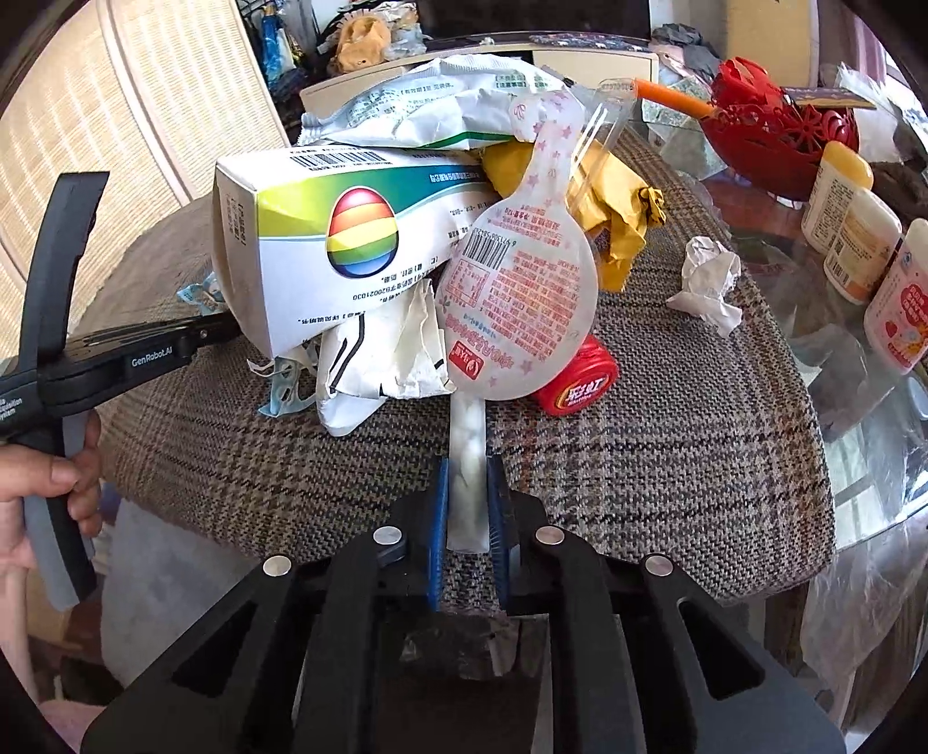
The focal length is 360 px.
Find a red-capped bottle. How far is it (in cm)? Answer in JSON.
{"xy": [591, 370], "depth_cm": 11.7}
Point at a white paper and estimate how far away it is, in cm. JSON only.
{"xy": [710, 271], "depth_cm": 13.9}
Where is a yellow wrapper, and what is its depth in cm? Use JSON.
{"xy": [620, 200], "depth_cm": 11.7}
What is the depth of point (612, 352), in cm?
14.8
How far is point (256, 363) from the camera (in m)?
0.183
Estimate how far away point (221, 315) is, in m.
0.185
